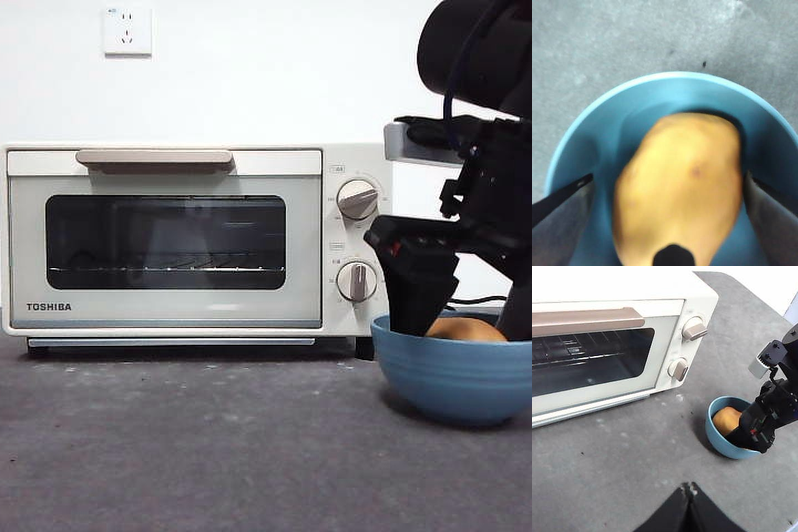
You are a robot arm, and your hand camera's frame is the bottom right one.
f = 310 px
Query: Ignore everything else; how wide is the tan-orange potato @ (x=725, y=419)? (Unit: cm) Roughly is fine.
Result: ~5 cm
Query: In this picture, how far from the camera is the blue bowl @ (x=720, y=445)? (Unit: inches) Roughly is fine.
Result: ~20 in
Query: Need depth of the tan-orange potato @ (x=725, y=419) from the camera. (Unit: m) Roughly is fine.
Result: ~0.51 m
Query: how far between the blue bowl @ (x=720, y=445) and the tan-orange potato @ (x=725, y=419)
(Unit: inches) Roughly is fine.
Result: ~2 in
